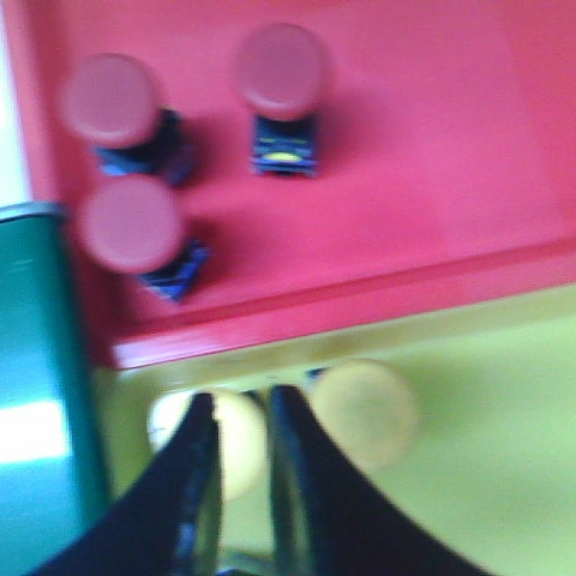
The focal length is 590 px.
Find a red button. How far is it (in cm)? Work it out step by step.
Location: (131, 225)
Edges: (86, 251), (176, 202)
Span in pixels = √((176 − 86)² + (251 − 202)²) = 102 px
Actual span ≈ 3.8 cm
Distance = focal length × actual span / span in pixels = 590 × 3.8 / 102 = 22.0 cm
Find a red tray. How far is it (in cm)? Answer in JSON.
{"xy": [473, 183], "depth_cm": 29.4}
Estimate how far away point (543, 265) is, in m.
0.255
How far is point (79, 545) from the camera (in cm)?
6.7
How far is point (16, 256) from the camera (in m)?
0.226
